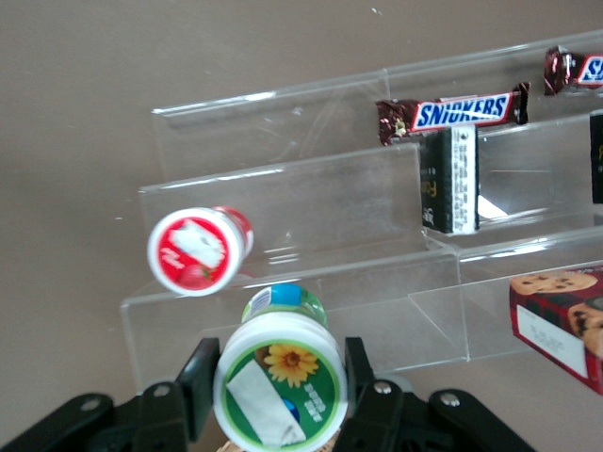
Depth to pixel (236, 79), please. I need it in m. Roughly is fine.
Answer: ~0.38 m
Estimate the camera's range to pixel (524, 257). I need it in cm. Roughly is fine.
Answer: ~25 cm
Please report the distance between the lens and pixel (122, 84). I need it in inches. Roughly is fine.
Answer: ~15 in
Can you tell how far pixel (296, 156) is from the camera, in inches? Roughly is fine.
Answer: ~15 in
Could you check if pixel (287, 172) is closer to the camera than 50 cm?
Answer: yes
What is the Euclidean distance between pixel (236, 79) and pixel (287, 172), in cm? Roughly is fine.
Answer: ~14 cm
